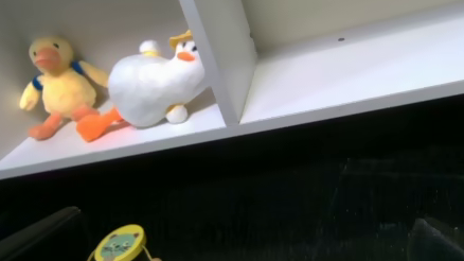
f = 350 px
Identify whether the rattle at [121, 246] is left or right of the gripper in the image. Left.
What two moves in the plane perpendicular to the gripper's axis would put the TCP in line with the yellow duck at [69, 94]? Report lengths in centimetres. Left by 24.2 centimetres, then down by 12.0 centimetres.
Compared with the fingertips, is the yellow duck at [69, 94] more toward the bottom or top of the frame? Top.
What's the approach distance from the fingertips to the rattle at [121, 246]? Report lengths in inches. ~6.1 inches.
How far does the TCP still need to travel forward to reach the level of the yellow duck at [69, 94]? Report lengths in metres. ~0.323 metres.
